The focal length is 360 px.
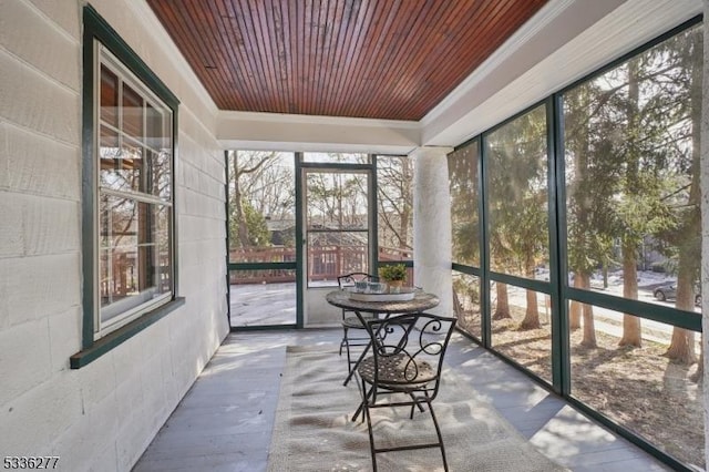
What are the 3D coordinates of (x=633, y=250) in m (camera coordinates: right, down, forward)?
(1.80, 0.10, 2.35)

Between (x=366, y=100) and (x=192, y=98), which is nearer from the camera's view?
(x=192, y=98)

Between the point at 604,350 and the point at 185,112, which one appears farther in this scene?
the point at 185,112

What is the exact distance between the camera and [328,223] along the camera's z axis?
5.26 meters

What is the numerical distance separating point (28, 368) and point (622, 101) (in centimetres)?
341

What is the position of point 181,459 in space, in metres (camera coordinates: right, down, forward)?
(-1.02, 1.31, 2.14)

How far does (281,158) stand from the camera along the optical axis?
5.11 m

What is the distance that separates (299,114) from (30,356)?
3.71 meters

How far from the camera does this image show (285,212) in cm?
512

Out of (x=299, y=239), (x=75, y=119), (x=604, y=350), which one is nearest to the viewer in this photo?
(x=75, y=119)

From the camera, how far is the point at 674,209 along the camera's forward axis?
6.83 ft

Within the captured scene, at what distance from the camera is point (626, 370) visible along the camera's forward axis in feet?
7.83

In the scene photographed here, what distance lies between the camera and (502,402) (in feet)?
9.20

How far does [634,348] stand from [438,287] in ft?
8.02

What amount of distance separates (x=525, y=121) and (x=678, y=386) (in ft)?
7.77

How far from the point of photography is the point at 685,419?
2.03m

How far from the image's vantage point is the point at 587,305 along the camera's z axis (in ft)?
8.96

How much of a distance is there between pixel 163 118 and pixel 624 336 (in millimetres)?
3598

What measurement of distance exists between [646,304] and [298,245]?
389cm

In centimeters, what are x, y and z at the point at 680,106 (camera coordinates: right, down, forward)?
(182, -72, 202)

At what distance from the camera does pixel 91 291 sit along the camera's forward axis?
1684 mm

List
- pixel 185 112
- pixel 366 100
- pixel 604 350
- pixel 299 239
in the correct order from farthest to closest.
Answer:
pixel 299 239
pixel 366 100
pixel 185 112
pixel 604 350

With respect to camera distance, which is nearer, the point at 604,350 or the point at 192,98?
the point at 604,350
